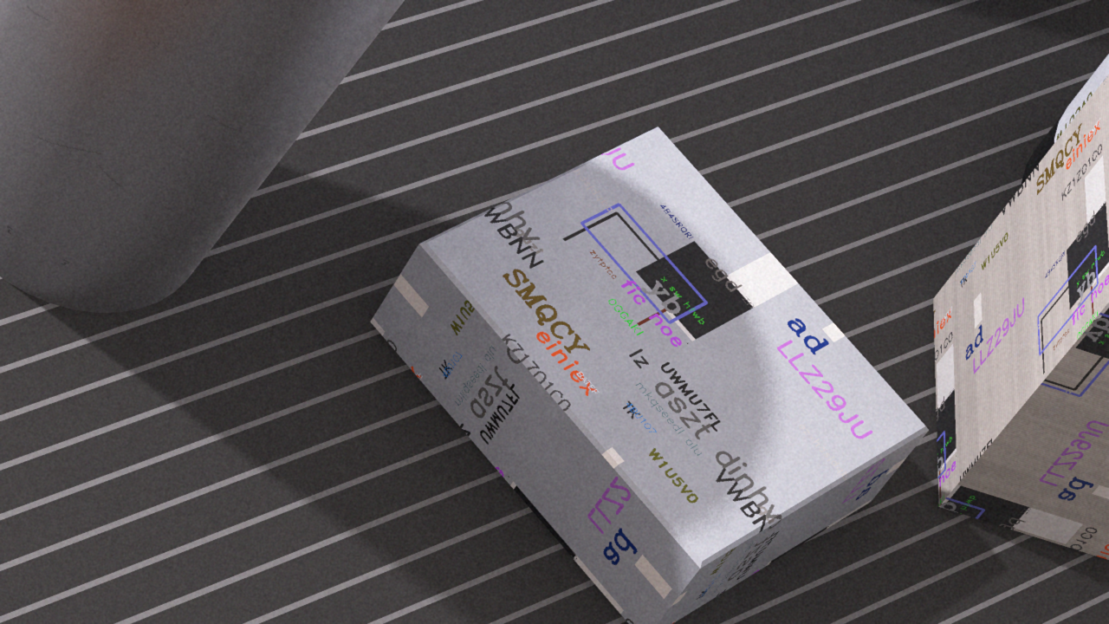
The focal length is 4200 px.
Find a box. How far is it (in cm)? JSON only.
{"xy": [647, 378], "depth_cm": 79.9}
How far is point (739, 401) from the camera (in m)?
0.81
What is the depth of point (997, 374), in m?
0.84
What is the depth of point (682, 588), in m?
0.78
